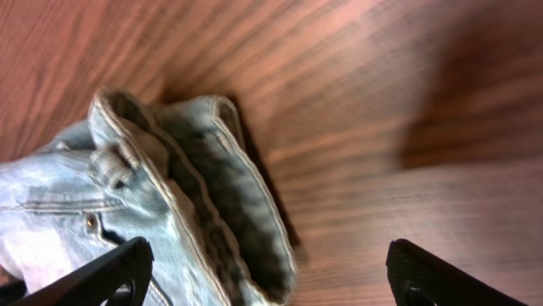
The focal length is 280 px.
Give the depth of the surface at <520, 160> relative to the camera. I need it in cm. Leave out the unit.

9.6

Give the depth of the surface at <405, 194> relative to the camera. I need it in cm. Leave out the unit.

11.9

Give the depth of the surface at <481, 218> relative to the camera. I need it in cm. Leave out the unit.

10.9

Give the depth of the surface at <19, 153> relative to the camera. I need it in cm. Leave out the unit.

27.3

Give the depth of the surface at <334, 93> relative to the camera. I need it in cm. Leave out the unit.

11.5

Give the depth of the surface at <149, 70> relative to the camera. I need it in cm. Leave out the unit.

15.5

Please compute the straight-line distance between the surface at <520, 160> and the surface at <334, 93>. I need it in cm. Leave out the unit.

7.0

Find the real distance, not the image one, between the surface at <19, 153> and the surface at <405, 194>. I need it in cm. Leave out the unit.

34.6

